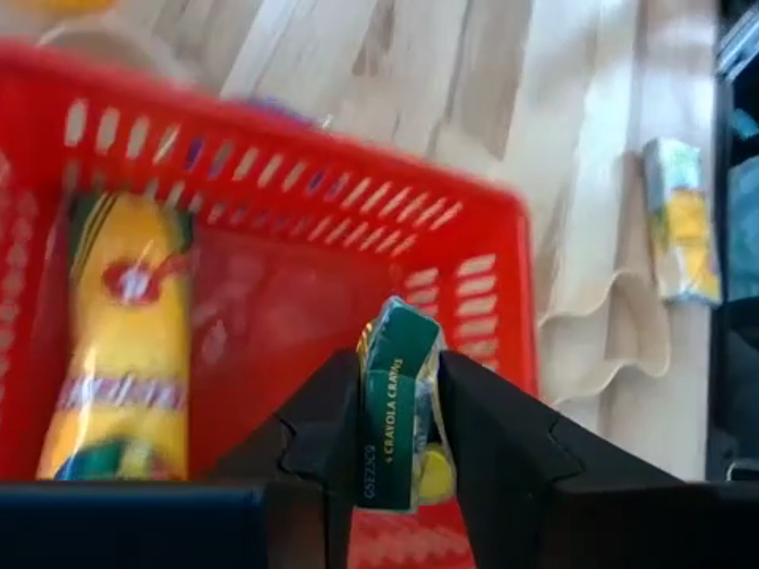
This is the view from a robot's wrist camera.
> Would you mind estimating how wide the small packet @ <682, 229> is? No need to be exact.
Best guess: 3 centimetres.
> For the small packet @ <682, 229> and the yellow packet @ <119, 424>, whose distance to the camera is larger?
The small packet is farther.
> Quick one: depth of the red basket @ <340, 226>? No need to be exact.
Close to 17 centimetres.
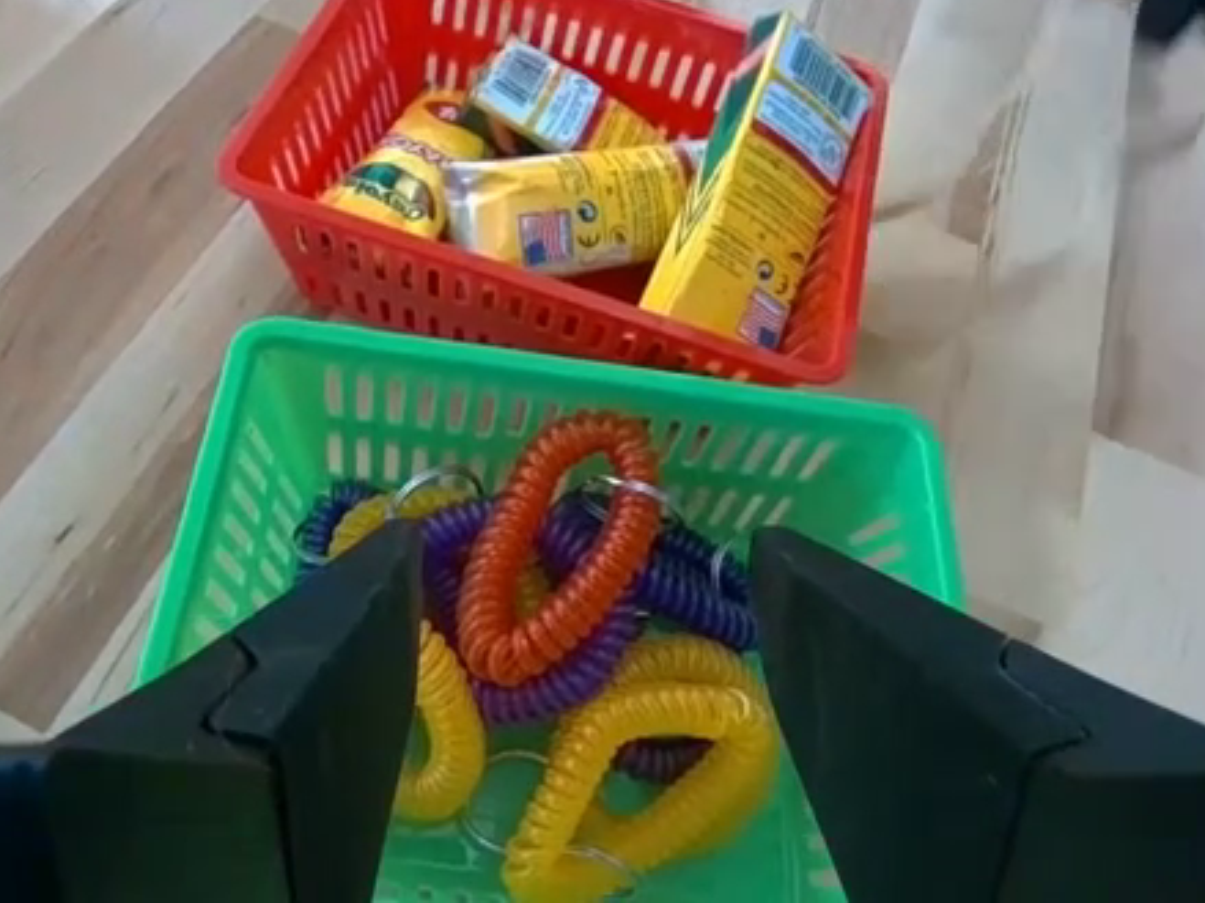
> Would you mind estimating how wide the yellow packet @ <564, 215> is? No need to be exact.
Best guess: 3 centimetres.
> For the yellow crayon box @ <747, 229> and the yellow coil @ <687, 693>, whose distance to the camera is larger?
The yellow crayon box is farther.
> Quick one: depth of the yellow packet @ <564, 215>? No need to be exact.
Close to 22 centimetres.
